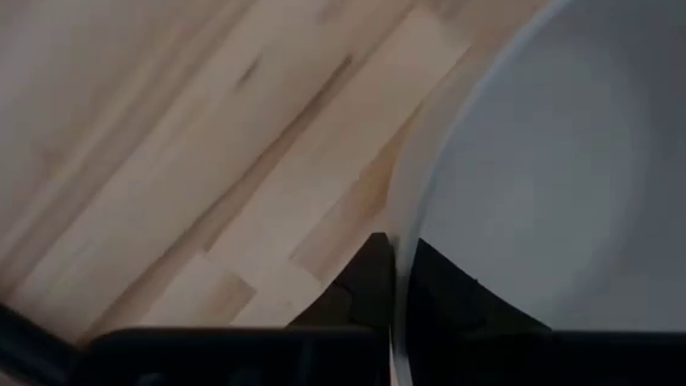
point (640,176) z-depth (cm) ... 14.2
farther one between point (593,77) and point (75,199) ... point (75,199)
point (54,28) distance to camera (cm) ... 21.1
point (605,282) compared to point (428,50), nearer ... point (605,282)
